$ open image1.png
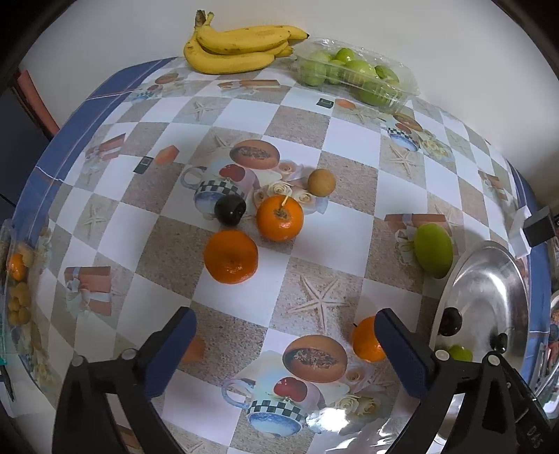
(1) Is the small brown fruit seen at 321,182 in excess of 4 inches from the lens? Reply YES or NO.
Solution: YES
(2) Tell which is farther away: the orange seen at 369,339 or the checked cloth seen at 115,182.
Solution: the checked cloth
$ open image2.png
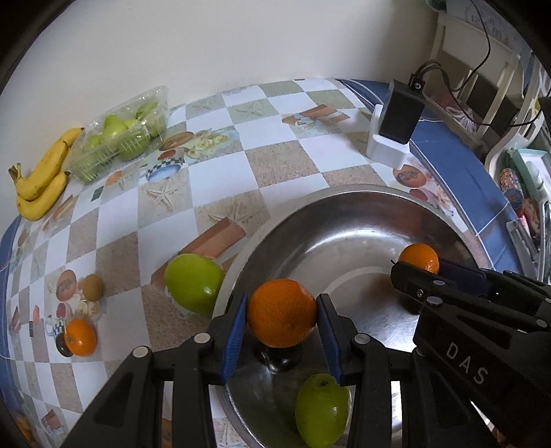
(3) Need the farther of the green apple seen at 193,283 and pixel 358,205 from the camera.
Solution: pixel 358,205
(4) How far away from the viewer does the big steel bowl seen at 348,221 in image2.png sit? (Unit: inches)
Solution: 6.8 inches
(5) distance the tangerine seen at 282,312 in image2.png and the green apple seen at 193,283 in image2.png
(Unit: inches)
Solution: 2.5 inches
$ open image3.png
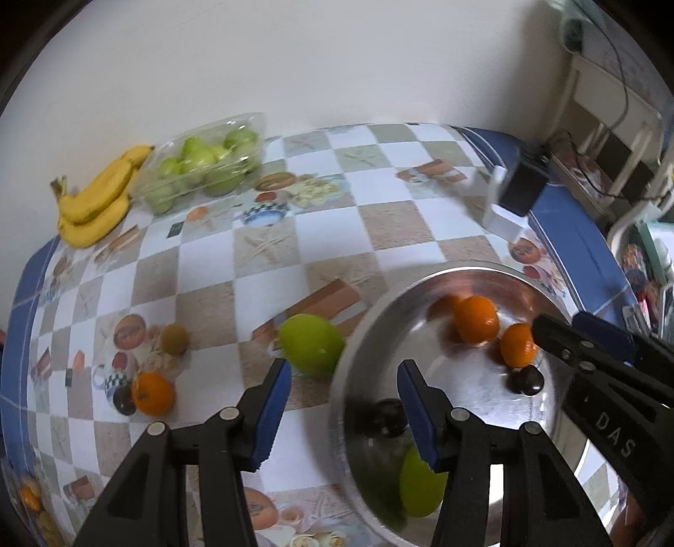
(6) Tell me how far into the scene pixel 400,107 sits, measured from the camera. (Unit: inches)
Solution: 13.4 inches
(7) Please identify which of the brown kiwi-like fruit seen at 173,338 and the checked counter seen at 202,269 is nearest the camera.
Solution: the brown kiwi-like fruit
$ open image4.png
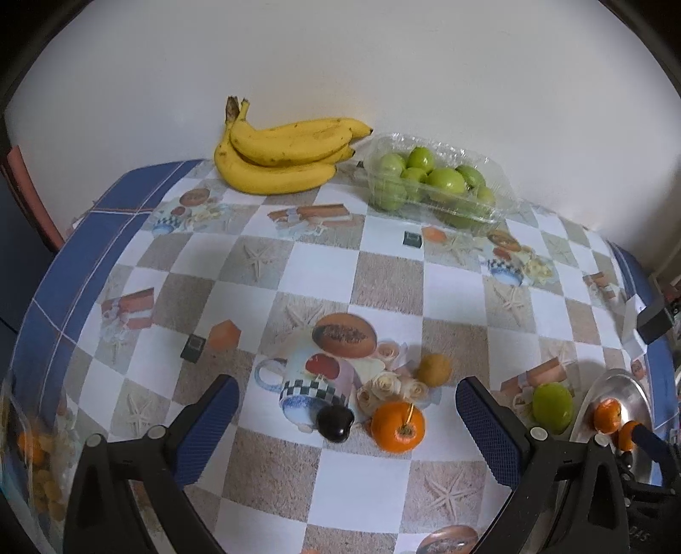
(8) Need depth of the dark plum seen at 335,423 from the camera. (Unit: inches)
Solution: 6.4 inches
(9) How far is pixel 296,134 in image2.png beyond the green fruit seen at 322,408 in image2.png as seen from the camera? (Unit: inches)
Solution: 5.7 inches
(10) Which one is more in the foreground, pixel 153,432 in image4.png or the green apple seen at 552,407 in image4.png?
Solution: pixel 153,432 in image4.png
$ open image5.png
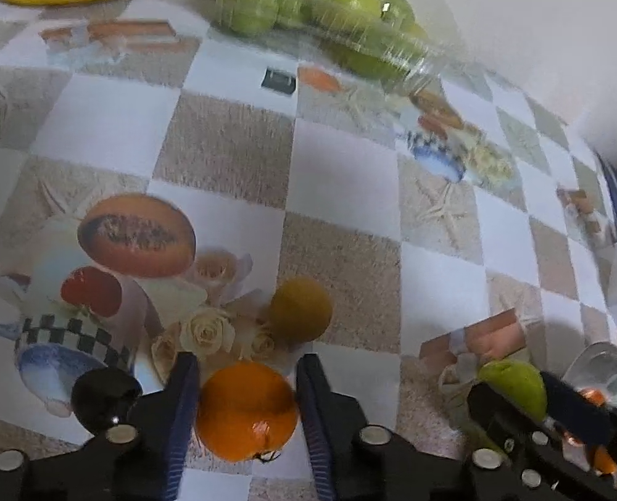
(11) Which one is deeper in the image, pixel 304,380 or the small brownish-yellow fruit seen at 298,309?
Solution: the small brownish-yellow fruit seen at 298,309
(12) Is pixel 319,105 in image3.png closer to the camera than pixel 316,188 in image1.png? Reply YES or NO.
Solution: NO
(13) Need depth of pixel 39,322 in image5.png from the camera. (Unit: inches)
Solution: 4.9 inches
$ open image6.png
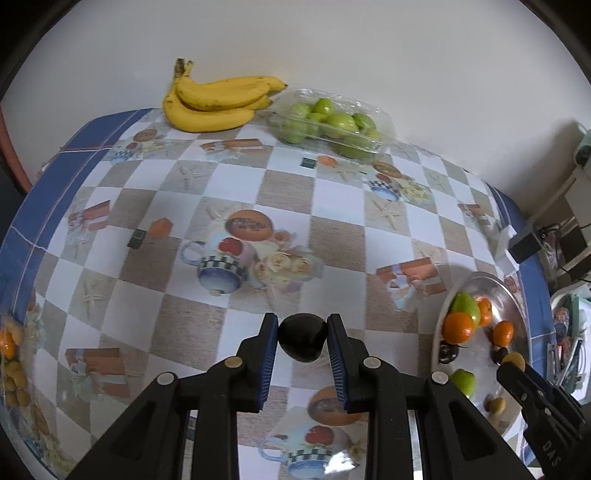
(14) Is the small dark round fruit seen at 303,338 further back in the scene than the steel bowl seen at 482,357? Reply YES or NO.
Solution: NO
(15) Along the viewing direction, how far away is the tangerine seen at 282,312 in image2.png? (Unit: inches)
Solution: 4.1 inches
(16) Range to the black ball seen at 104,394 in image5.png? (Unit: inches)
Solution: 4.3 inches
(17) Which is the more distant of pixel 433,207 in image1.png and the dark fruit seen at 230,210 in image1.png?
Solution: pixel 433,207 in image1.png
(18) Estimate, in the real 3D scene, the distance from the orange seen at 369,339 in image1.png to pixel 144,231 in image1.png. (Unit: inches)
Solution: 8.6 inches
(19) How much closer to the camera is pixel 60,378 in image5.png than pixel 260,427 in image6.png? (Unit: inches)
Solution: 1.4 inches
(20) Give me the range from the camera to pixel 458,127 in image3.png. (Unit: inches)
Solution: 14.3 inches
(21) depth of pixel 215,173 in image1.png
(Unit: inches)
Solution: 7.9 inches
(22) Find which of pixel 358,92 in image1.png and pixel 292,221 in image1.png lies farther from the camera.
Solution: pixel 358,92 in image1.png
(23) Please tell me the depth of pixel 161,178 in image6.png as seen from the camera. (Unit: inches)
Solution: 10.0 inches
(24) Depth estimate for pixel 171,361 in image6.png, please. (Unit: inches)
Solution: 6.6 inches
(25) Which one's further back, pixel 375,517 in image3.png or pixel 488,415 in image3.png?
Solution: pixel 488,415 in image3.png
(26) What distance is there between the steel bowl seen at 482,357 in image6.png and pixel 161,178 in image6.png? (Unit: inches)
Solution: 19.7 inches
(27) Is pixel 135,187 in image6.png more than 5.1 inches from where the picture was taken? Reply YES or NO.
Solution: YES
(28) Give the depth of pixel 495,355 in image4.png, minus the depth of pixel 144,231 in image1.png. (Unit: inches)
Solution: 1.2 inches
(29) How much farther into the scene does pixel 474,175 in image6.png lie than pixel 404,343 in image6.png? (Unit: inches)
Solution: 7.5 inches
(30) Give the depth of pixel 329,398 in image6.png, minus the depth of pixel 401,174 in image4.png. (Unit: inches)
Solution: -5.2 inches
